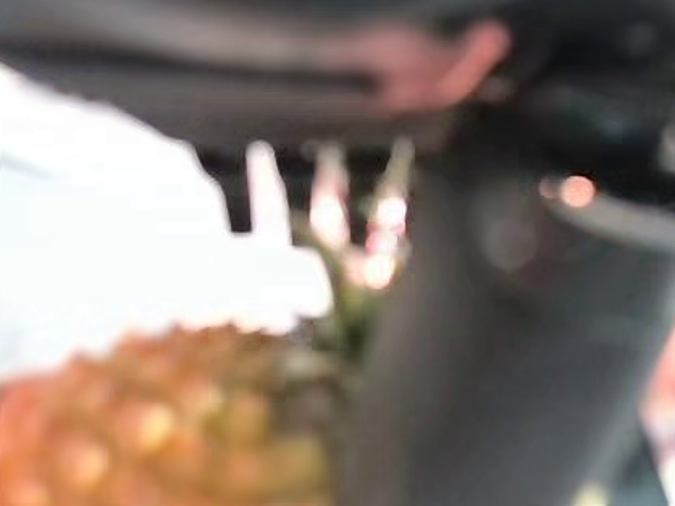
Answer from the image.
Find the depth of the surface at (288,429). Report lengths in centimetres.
From the look of it, the surface at (288,429) is 10.1 centimetres from the camera.
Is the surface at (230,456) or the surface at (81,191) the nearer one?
Out of the surface at (230,456) and the surface at (81,191), closest to the camera is the surface at (230,456).
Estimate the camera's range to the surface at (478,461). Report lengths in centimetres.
The distance between the lens and the surface at (478,461) is 6.3 centimetres.
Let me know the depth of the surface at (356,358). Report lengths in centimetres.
Measured from the camera, the surface at (356,358) is 11.0 centimetres away.
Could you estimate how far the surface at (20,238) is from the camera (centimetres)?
The surface at (20,238) appears at a camera distance of 19.0 centimetres.
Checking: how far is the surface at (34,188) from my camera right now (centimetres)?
The surface at (34,188) has a depth from the camera of 20.5 centimetres.
